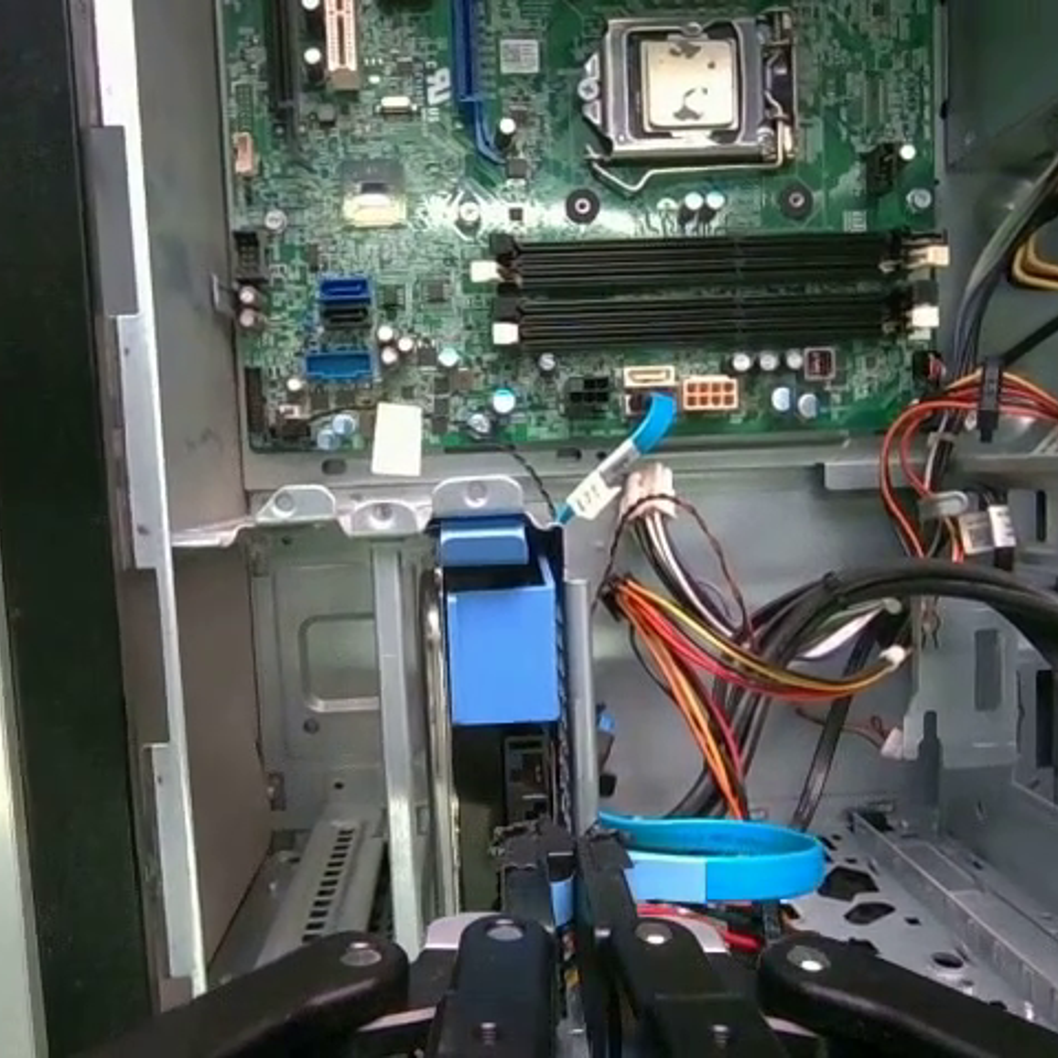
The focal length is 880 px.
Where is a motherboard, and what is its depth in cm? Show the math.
Location: (523, 219)
Endpoints: (231, 226), (932, 214)
Size in the image = sqrt((932 - 231)^2 + (226 - 214)^2) = 701 px
Actual size: about 24.8 cm
Distance = focal length * actual size / size in the image = 880 * 24.8 / 701 = 31.1 cm
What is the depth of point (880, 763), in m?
0.338
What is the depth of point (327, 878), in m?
0.273
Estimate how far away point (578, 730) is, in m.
0.183
